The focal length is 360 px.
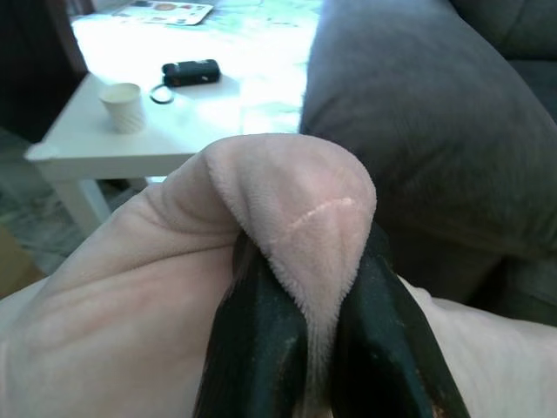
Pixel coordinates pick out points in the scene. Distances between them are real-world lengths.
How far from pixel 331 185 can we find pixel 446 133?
0.229 metres

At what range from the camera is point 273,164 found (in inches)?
2.69

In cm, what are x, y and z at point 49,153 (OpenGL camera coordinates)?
(-38.9, 9.0, -58.0)

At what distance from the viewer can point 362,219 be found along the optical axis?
6.5cm

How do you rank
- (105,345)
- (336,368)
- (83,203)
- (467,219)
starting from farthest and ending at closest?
(83,203)
(467,219)
(105,345)
(336,368)

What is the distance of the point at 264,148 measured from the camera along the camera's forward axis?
0.075 meters

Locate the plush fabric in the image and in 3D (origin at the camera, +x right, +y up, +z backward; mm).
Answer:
[296, 191], at (2, 3, -62)

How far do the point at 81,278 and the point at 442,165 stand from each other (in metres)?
0.242

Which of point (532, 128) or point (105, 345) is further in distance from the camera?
point (532, 128)

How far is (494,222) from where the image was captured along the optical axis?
10.86 inches

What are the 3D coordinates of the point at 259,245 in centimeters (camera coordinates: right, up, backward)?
(-0.4, -0.7, -6.2)

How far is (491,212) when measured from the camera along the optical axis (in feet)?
0.889

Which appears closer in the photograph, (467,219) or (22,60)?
(467,219)

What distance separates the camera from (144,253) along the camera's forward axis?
108 mm

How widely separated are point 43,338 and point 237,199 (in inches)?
2.92

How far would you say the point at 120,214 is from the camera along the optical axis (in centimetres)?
11.5

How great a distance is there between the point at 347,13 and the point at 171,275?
16.86 inches

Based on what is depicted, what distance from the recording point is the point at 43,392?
0.092 metres
